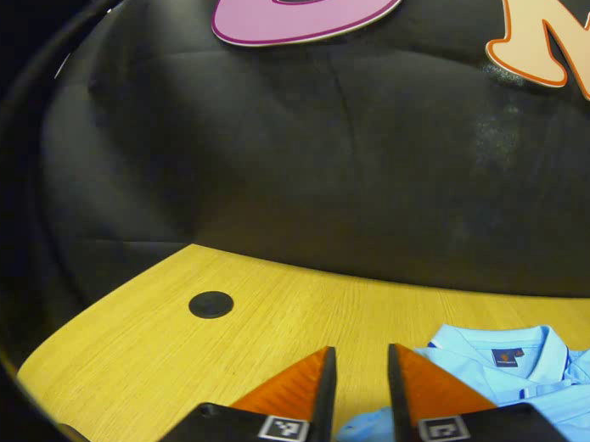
Camera-to-spot at (279, 274) range?
Answer: around 35.9 cm
Could you work out the distance between the spot at (305, 150) and the spot at (238, 97)?
Answer: around 12.6 cm
From where this photo was taken, how far away is the spot at (185, 173)?
Answer: around 38.1 cm
what's the real distance the spot at (589, 332) to the spot at (395, 236)
Answer: around 32.0 cm
Work out how far the spot at (238, 97) is from the camera's viewpoint.
Answer: around 31.8 cm
